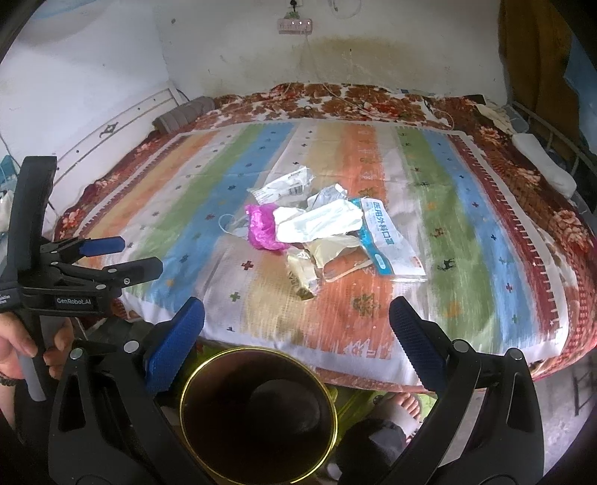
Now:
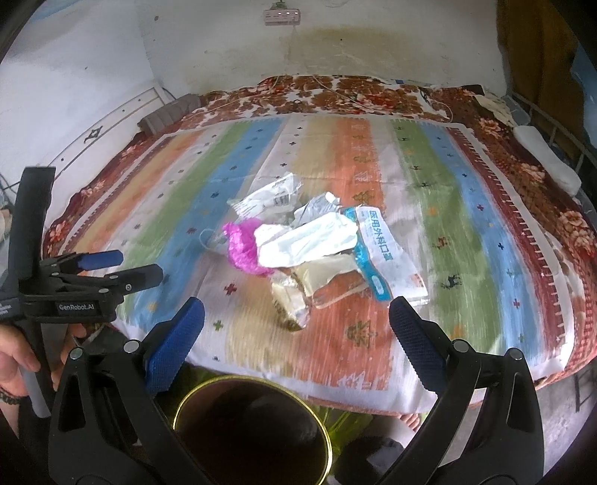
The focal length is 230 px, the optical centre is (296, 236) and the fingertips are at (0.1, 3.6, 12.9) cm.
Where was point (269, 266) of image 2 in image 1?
[285, 241]
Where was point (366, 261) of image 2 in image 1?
[370, 243]
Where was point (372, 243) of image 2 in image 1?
[375, 229]
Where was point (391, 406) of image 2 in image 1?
[394, 377]
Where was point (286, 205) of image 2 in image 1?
[300, 195]
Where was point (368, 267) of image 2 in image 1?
[372, 248]
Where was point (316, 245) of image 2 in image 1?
[326, 225]
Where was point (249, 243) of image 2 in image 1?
[268, 223]
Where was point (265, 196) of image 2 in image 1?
[281, 186]
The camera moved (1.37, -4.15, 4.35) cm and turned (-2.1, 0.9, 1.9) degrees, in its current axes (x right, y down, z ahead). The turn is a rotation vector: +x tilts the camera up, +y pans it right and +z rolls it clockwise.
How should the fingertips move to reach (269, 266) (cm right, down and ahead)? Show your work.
Match in image 1: (285, 241)
Lens distortion: small
Without the rotation = (285, 241) rotated by (2.1, -0.9, -1.9) degrees = (281, 233)
Disparity in y = 233 - 266 = -33 px
Pixels from centre = 233 - 236 = -3 px
Depth = (focal length * move down - pixels from centre * move ahead) / disparity = (230 * (-4.15) - (-3) * 4.35) / (-33) = (-954.5 - (-13.05)) / (-33) = -941.45 / (-33) = 28.5 cm
Right of the camera = (x - centre x) * depth / focal length = (269 - 296) * 28.5 / 230 = -3.3 cm
Down from the camera = (y - centre y) * depth / focal length = (266 - 236) * 28.5 / 230 = 3.7 cm
Offset = (right, down, depth) - fingertips = (-3.3, 3.7, 28.5) - (0.1, 3.6, 12.9) = (-3.4, 0.1, 15.6) cm
Between the fingers? no
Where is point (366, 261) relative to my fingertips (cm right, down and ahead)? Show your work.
Match in image 1: (370, 243)
Lens distortion: small
Without the rotation = (370, 243) rotated by (2.1, -0.9, -1.9) degrees = (366, 232)
Disparity in y = 232 - 261 = -29 px
Pixels from centre = 232 - 236 = -4 px
Depth = (focal length * move down - pixels from centre * move ahead) / disparity = (230 * (-4.15) - (-4) * 4.35) / (-29) = (-954.5 - (-17.4)) / (-29) = -937.1 / (-29) = 32.3 cm
Right of the camera ~ 10.2 cm
Down from the camera ~ 3.7 cm
Offset = (right, down, depth) - fingertips = (10.2, 3.7, 32.3) - (0.1, 3.6, 12.9) = (10.1, 0.1, 19.4) cm
Between the fingers? no
